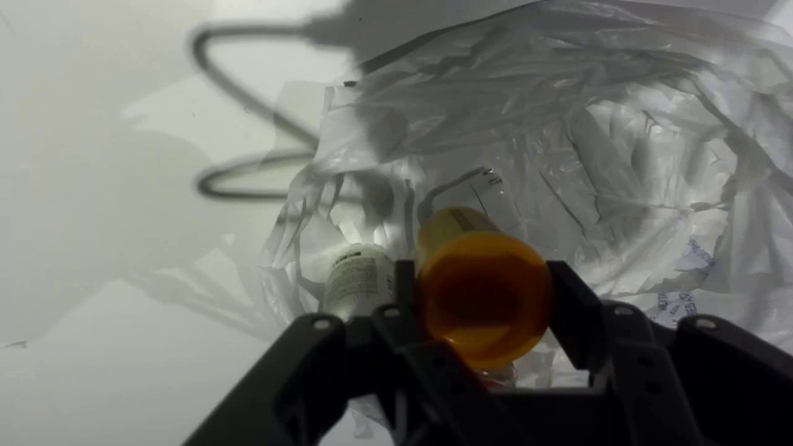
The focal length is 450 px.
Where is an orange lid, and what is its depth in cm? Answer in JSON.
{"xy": [483, 282], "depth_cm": 15.5}
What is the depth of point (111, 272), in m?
0.28
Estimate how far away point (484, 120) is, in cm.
20.2
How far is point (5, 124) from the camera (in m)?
0.23
